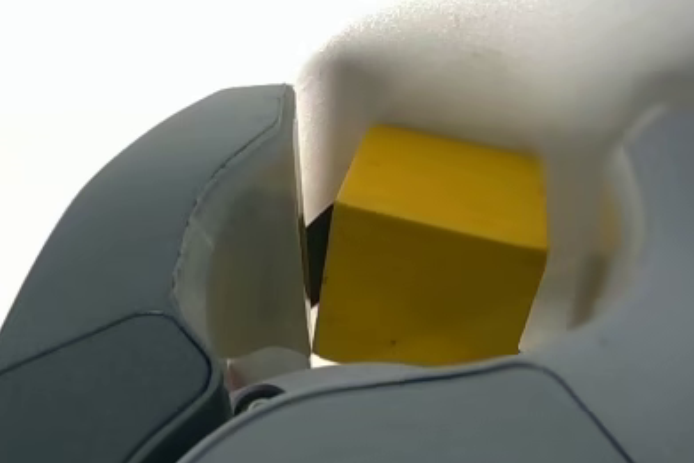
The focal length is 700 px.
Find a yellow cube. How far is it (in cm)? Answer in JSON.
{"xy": [433, 265], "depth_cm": 13.1}
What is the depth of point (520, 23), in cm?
14.8
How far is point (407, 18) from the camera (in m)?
0.154
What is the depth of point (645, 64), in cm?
14.4
